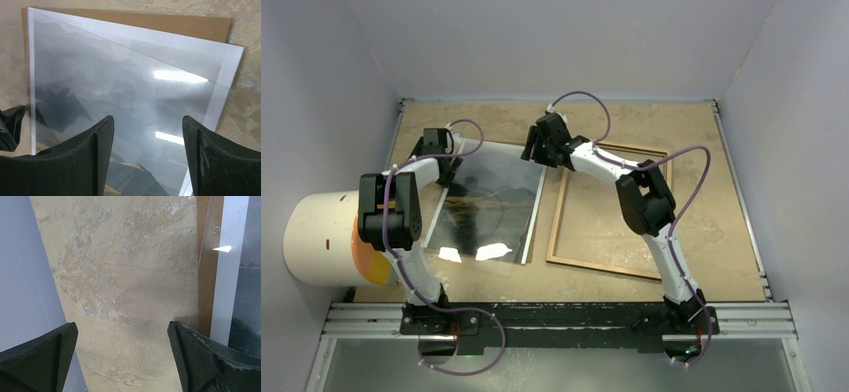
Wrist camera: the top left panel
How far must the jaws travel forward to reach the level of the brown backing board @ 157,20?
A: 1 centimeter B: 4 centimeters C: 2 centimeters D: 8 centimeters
D: 8 centimeters
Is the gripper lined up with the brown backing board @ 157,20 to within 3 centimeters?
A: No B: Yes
A: No
